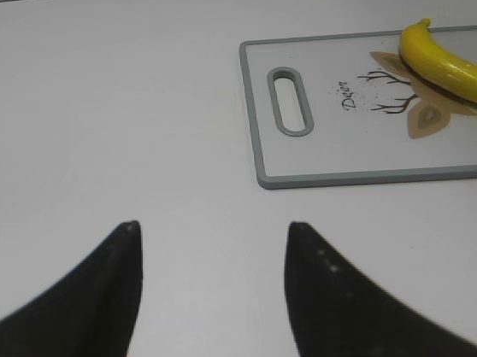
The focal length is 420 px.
Determine the axial distance between the fingertips and the banana. Tell me briefly.
=> The banana lies ahead of the gripper tips, along the gripper axis, by 33.9 cm.
how far is the banana off the gripper centerline, left or right? Tell me briefly.
=> The side offset from the fingertips to the banana works out to 25.2 cm right.
